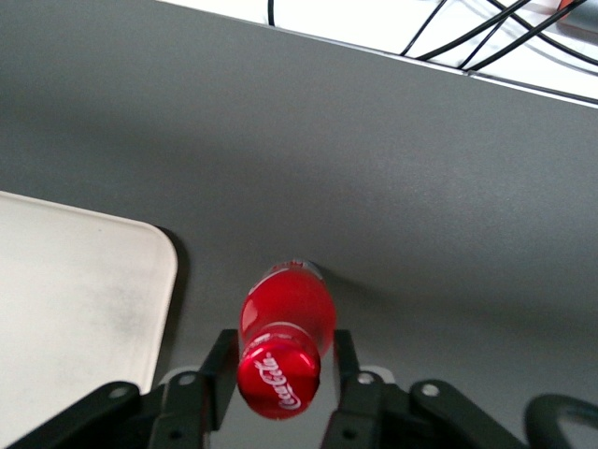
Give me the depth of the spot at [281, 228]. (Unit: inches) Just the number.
11.8
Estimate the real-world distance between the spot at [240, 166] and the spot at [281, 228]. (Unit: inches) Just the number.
2.4
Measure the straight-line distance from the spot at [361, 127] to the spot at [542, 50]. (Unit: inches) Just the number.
7.0
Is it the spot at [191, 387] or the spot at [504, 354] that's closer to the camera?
spot at [191, 387]
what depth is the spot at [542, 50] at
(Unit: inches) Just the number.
12.4
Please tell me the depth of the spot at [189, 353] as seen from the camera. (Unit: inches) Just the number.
11.7
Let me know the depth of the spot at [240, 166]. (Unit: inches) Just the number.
11.8
